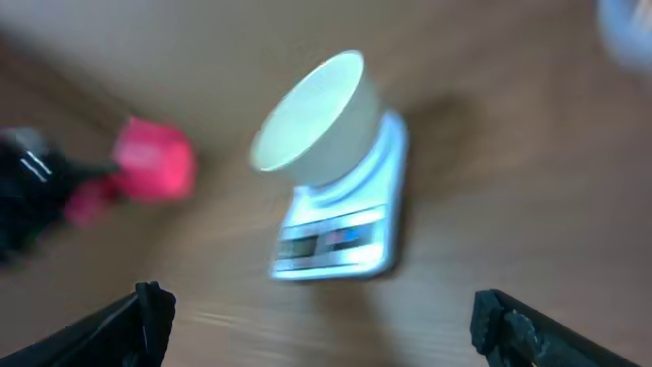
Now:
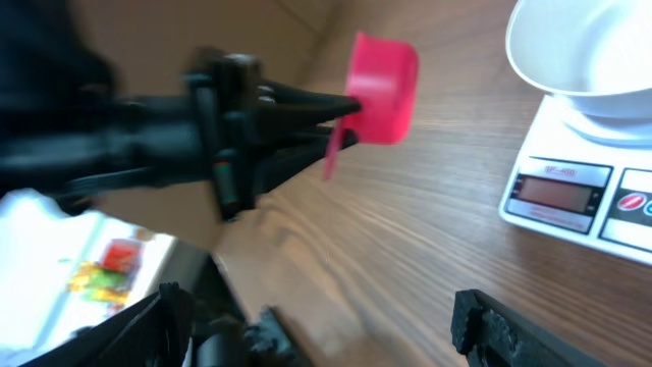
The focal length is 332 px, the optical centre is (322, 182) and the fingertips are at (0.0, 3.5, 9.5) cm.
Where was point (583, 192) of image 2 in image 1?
[314, 240]
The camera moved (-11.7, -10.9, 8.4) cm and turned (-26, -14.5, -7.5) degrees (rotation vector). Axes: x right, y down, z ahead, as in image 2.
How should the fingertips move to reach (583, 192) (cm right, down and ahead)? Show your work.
In image 1: (314, 240)
Lens distortion: small
With the camera's turn undone = (314, 240) rotated by (26, 14.5, 7.5) degrees = (404, 90)
Disparity in x = 404 - 583 = -179 px
Pixels from centre = 404 - 322 = 82 px
Depth = (focal length × move right - pixels from centre × move ahead) / disparity = (332 × (-11.7) - 82 × 8.4) / (-179) = (-3884.4 - 688.8) / (-179) = -4573.2 / (-179) = 25.5 cm
Right of the camera ≈ 20.3 cm
Down from the camera ≈ 0.7 cm
Offset = (right, down, depth) - fingertips = (20.3, 0.7, 25.5) - (0.0, 3.5, 9.5) = (20.3, -2.8, 16.0) cm
Would closing now pinch that exact spot? no
